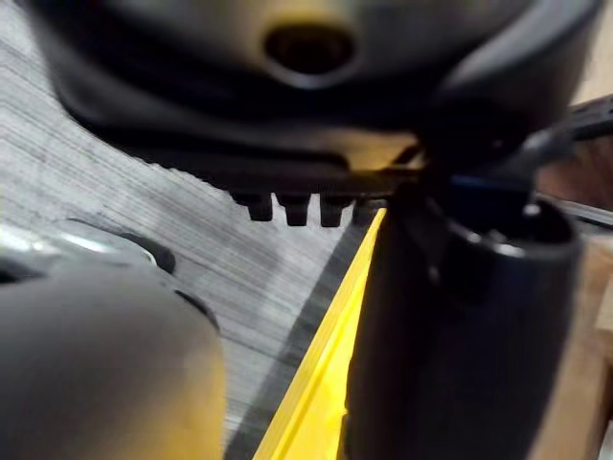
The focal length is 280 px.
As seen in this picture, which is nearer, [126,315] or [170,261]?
[126,315]

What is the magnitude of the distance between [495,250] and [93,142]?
0.64 meters

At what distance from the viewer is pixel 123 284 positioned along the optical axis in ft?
0.42

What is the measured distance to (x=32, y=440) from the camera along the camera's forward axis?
61 millimetres

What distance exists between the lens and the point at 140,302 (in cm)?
12.0

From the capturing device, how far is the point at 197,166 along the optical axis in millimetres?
63

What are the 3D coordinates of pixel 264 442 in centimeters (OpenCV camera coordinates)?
(-9.3, 33.6, 49.1)

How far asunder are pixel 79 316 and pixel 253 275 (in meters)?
0.59

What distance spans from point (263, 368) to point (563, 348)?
0.71 m

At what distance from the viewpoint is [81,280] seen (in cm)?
11.7

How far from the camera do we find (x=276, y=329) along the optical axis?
0.69 metres

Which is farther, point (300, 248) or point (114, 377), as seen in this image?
point (300, 248)

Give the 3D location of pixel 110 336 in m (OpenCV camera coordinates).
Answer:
(-0.048, 0.021, 0.066)

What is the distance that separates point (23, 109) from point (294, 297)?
596 mm

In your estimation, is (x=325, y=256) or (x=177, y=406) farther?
(x=325, y=256)

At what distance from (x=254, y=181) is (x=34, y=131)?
1.985ft

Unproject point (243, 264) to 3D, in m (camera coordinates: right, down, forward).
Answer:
(-0.169, 0.043, 0.637)

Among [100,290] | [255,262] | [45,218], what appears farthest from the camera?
[255,262]

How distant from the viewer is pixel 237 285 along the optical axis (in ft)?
2.08

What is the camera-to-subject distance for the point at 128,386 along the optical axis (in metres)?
0.06

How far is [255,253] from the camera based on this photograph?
25.47 inches

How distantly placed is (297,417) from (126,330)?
488 mm

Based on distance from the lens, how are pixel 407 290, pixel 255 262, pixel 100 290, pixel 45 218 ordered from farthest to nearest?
pixel 255 262 → pixel 45 218 → pixel 100 290 → pixel 407 290
